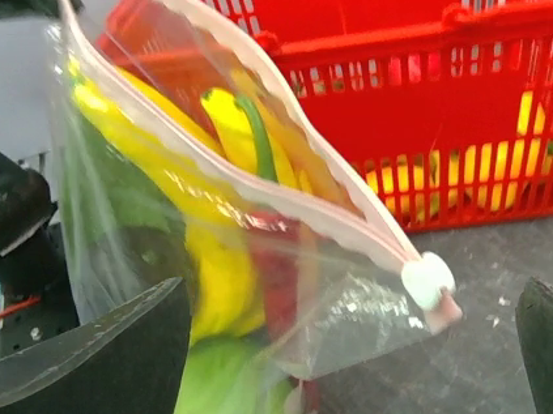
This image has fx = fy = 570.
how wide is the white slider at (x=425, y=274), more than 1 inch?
no

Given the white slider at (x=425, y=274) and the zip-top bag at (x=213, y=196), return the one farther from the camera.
the zip-top bag

